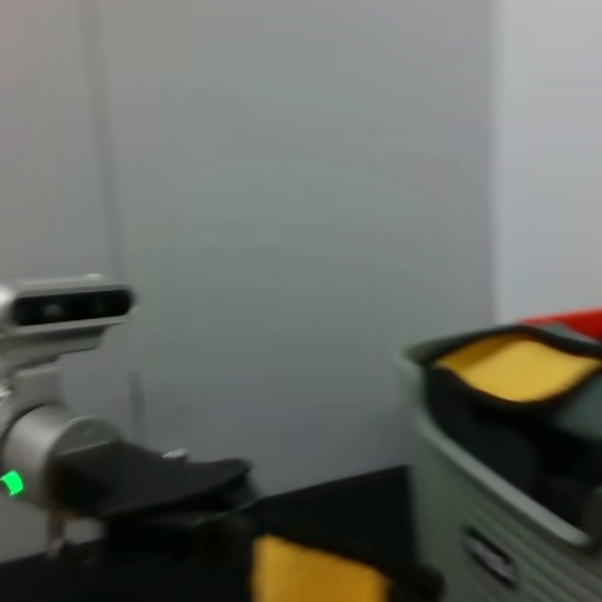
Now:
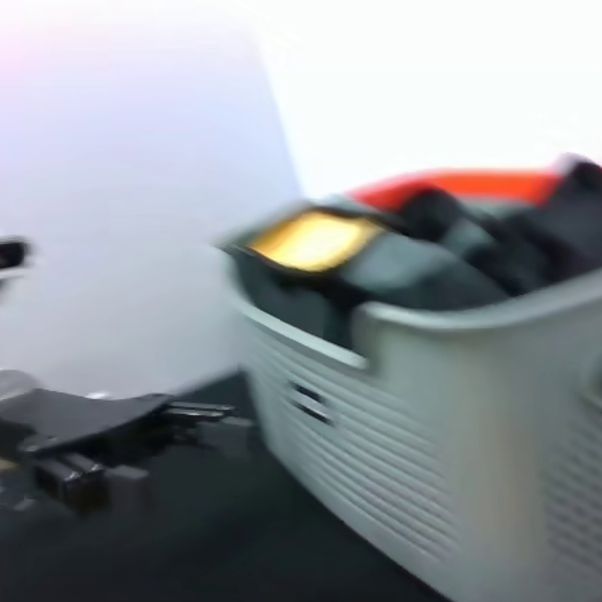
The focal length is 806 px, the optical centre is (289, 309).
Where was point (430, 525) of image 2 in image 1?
out of view
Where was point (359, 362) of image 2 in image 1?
[572, 536]
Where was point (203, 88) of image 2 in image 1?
[405, 175]
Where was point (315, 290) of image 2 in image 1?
[519, 430]
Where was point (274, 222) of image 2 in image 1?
[472, 338]
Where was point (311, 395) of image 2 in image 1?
[492, 548]
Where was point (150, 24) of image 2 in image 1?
[364, 105]
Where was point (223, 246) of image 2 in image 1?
[412, 357]
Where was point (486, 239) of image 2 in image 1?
out of view
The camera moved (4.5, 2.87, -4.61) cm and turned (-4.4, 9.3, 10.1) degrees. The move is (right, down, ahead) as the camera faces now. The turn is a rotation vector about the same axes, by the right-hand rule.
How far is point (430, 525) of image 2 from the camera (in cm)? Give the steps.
Same point in image 1: out of view, so can't triangulate
Estimated depth ≈ 46.5 cm
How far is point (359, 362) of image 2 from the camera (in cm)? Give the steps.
Same point in image 1: (572, 536)
Lens distortion: small
Without the rotation = (572, 536) rotated by (4.4, -9.3, -10.1) degrees = (457, 424)
Parallax in x = 457 − 359 = 98 px
Pixels from centre = 457 − 289 = 168 px
Depth = (focal length × move right − pixels from centre × move ahead) / parallax = (806 × 4.5 − 168 × (-4.61)) / 98 = (3627 − (-774.48)) / 98 = 4401.48 / 98 = 44.9 cm
